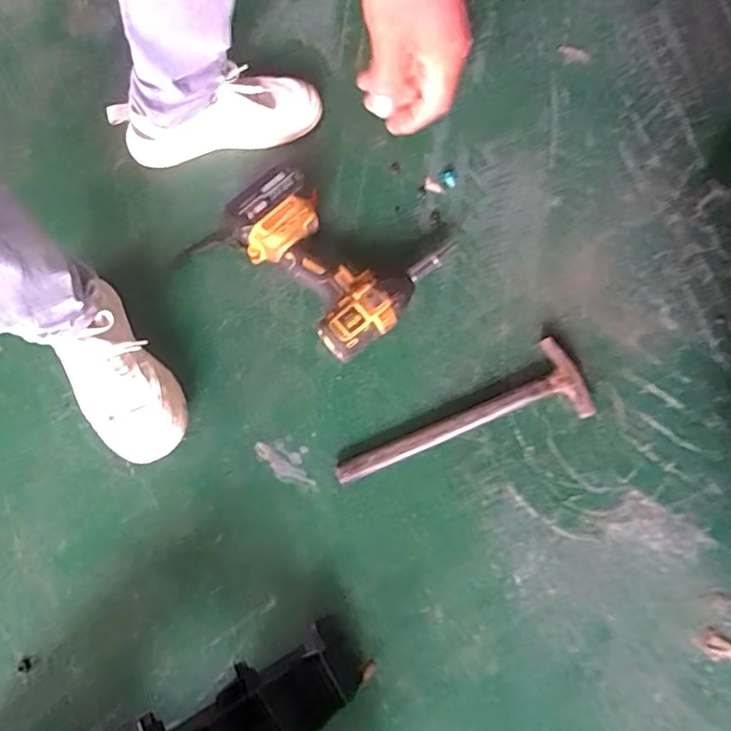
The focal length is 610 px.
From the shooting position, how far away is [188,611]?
691mm

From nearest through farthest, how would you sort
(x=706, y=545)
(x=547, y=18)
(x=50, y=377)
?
1. (x=706, y=545)
2. (x=50, y=377)
3. (x=547, y=18)

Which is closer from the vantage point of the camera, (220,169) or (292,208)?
(292,208)

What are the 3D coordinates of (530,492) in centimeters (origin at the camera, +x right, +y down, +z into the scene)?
(18.3, 13.6, 70.9)

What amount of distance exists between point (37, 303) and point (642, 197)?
74.1cm

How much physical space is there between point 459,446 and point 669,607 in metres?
0.263

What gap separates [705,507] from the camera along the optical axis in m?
0.695

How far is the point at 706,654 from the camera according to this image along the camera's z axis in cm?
65.8

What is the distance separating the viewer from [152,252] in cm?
81.9

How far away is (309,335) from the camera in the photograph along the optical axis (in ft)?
2.530

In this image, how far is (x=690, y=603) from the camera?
67.2 cm

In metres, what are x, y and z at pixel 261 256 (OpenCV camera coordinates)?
(-0.132, -0.141, 0.759)

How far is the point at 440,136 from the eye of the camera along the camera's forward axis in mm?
845

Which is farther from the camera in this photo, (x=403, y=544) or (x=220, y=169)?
(x=220, y=169)

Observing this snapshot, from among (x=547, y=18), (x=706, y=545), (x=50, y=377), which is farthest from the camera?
(x=547, y=18)

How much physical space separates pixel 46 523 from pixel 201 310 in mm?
304

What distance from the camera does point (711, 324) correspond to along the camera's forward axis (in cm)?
74.6

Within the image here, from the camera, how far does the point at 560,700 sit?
65.5 centimetres

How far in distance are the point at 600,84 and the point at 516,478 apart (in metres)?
0.573

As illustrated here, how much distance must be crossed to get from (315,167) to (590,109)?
0.399 m

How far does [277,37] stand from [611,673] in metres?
0.944

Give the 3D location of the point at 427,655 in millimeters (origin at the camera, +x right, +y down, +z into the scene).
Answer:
(62, 295, 673)

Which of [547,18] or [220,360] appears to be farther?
[547,18]
